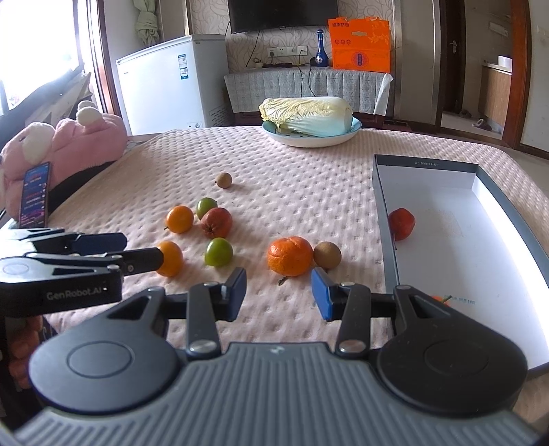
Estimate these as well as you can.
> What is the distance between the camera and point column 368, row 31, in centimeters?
Looks like 125.3 cm.
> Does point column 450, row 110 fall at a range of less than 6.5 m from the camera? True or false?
true
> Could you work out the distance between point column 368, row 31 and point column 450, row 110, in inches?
The distance is about 85.5 in.
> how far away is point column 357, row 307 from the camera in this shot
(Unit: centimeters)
Maybe 7.6 cm.
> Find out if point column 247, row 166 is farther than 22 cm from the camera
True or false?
true
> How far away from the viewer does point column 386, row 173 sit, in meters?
Looks like 0.328 m.
